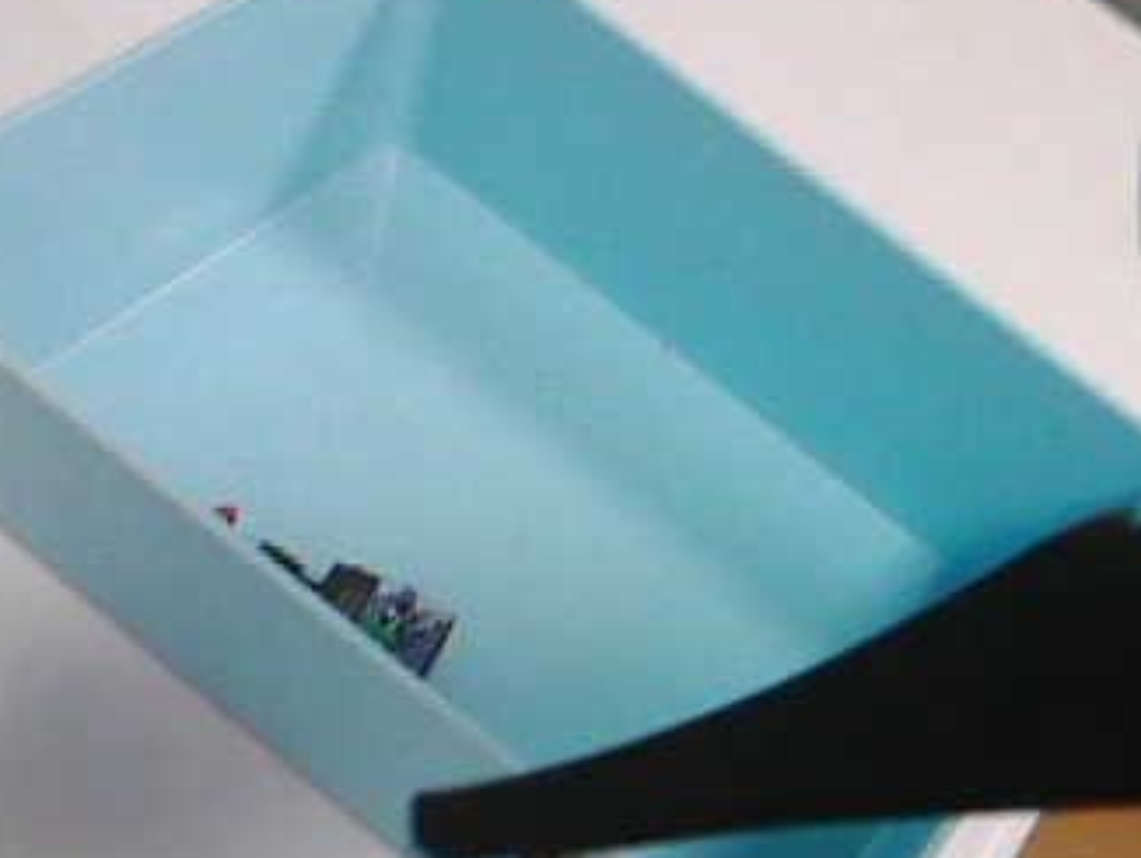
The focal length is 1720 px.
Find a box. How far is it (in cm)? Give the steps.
Pixel: (383, 260)
Endpoints: (239, 719), (705, 101)
Apparent span = √((705 - 239)² + (719 - 101)²) = 774 px
Physical span ≈ 25.0 cm
Depth = focal length × physical span / apparent span = 1720 × 25.0 / 774 = 55.6 cm
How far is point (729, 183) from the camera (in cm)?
57.8
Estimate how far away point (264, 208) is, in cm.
58.7
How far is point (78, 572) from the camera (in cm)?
50.3
